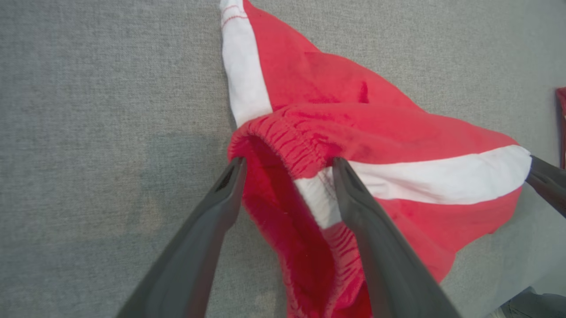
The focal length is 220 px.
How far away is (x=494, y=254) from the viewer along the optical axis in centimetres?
22.2

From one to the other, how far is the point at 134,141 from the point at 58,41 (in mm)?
63

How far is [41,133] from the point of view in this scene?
4.01 inches

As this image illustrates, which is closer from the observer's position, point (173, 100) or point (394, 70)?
point (173, 100)

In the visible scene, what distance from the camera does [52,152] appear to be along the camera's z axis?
0.340 ft

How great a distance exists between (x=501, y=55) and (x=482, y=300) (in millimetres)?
270

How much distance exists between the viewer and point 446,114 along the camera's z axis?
0.187 m

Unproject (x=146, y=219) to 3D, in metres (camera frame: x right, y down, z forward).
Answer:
(-0.075, 0.037, 0.118)

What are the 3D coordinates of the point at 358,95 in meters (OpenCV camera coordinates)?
(0.052, -0.039, 0.147)

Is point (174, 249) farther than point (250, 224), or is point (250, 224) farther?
point (250, 224)

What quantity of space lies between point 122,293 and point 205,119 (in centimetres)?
10.8

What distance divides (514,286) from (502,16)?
0.323m

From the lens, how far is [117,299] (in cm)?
11.5

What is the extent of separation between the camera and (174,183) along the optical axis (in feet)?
0.399

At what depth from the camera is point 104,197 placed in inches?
4.38

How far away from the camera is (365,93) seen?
0.148m

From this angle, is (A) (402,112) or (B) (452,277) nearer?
(A) (402,112)
